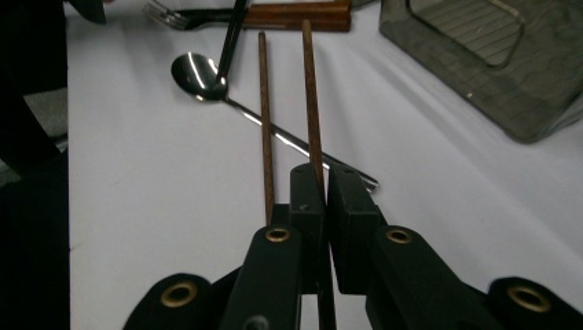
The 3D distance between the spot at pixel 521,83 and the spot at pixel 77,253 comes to 26 centimetres.
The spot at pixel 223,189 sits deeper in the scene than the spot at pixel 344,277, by 11 centimetres.
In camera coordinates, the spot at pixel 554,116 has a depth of 15 centimetres.
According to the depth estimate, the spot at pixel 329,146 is 19 centimetres from the camera.
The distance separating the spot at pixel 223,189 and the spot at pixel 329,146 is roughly 7 centimetres.
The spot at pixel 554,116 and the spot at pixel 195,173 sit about 21 centimetres from each other.
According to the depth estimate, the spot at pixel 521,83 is 16 centimetres from the camera.
